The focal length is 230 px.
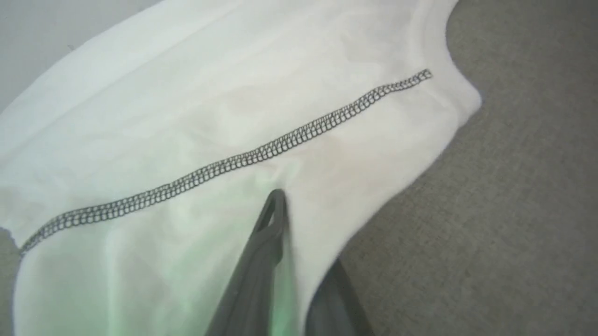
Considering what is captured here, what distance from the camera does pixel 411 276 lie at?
8.4 centimetres

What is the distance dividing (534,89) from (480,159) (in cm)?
6.1

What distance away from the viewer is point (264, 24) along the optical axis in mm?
170

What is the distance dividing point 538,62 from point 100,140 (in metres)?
0.279

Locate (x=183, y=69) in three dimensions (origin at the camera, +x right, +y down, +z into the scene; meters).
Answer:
(-0.082, -0.068, 0.165)

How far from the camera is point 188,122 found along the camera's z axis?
0.142 meters

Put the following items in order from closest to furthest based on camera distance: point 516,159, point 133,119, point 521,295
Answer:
point 521,295
point 516,159
point 133,119

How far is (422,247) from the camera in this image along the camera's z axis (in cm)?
8.8

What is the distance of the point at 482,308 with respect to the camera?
0.076 m

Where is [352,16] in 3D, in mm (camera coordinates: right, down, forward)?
(38, -101, 155)

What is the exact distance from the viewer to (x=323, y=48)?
0.147 m

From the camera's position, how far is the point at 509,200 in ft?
0.302

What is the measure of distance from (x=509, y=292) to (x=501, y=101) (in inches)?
3.66

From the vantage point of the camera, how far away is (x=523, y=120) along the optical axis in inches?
4.28

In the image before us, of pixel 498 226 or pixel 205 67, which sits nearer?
pixel 498 226

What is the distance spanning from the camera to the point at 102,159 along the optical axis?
143 millimetres

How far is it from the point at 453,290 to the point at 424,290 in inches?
0.41

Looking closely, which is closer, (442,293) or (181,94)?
(442,293)

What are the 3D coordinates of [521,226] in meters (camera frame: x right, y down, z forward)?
(0.089, 0.025, 0.087)

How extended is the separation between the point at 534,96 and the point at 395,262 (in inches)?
4.65

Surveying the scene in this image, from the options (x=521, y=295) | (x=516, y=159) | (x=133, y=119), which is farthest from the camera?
(x=133, y=119)

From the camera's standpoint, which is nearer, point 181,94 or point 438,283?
point 438,283
